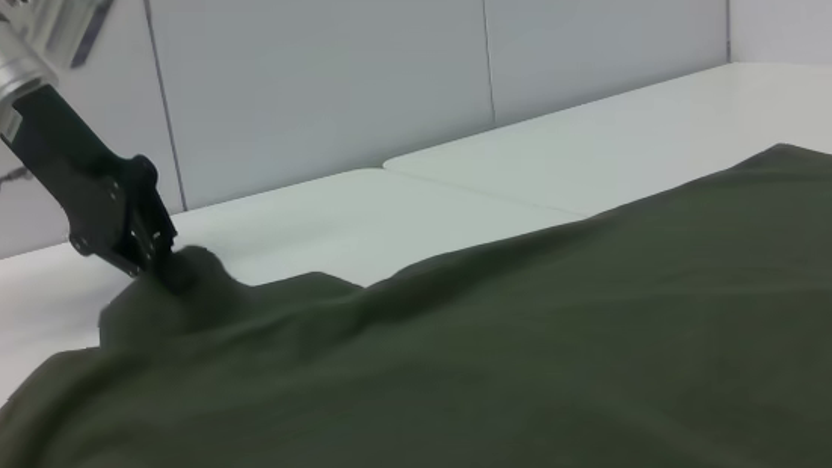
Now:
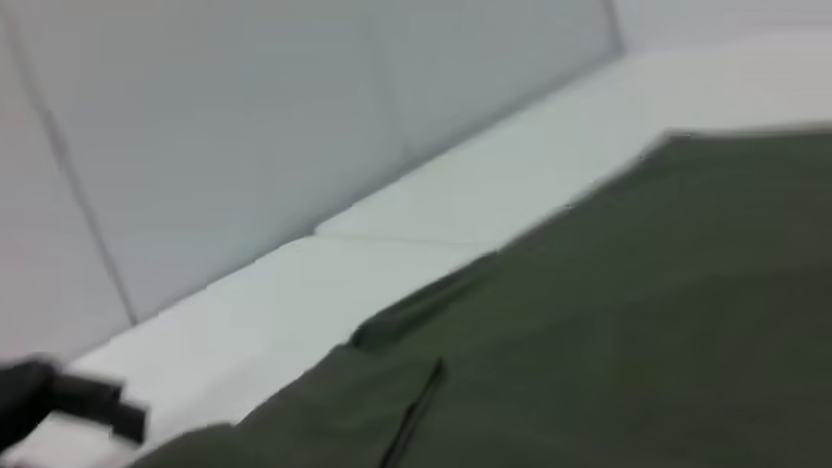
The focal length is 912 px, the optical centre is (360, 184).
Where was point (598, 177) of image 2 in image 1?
[700, 172]
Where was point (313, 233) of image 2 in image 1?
[380, 166]
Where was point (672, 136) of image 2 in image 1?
[785, 150]
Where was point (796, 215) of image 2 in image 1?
out of view
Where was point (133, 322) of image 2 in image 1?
[185, 208]
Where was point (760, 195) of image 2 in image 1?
out of view
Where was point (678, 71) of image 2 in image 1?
[795, 91]
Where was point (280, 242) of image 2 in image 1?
[344, 168]
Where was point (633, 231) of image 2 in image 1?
[739, 228]
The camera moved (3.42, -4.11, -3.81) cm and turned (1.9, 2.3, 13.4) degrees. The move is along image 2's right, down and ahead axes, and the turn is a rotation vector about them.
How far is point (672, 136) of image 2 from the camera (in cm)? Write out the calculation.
Same point in image 1: (785, 150)
Lens distortion: small
With the camera's turn undone = (785, 150) rotated by (-1.9, -2.3, -13.4) degrees = (725, 89)
Disparity in x = 725 - 672 = 53 px
Pixels from centre = 725 - 360 = 365 px
Depth = (focal length * move right - pixels from centre * move ahead) / disparity = (912 * 3.42 - 365 * (-3.81)) / 53 = (3119.04 - (-1390.65)) / 53 = 4509.69 / 53 = 85.1 cm
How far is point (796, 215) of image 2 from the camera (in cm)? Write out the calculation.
Same point in image 1: out of view, so can't triangulate
Depth ~ 59.4 cm
